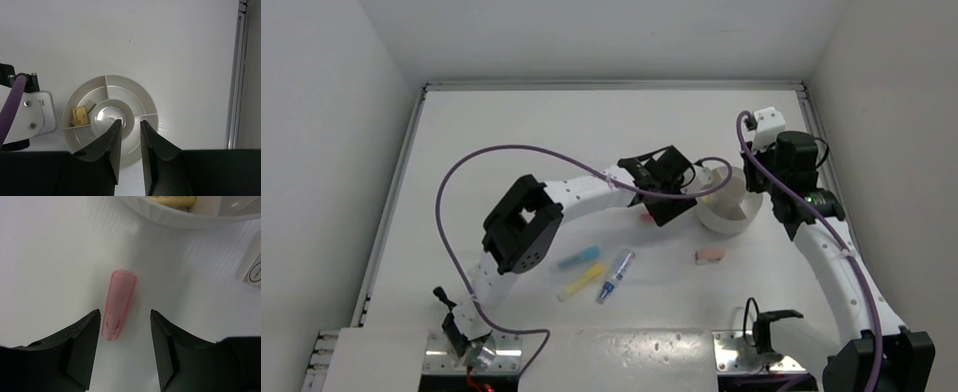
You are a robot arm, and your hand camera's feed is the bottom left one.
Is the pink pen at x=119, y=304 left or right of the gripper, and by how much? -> 0.3 inches to the left
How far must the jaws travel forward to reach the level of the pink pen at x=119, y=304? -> 0.8 inches
